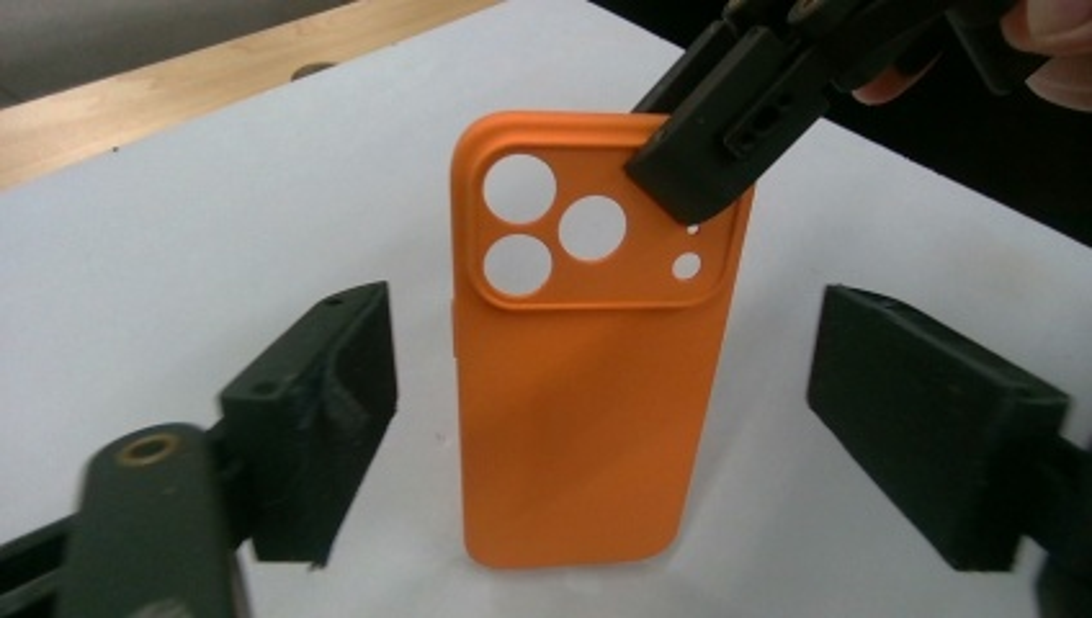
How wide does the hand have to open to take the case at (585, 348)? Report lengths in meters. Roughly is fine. Something like 0.07 m.
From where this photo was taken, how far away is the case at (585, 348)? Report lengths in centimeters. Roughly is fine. The case at (585, 348) sits about 15 cm away.
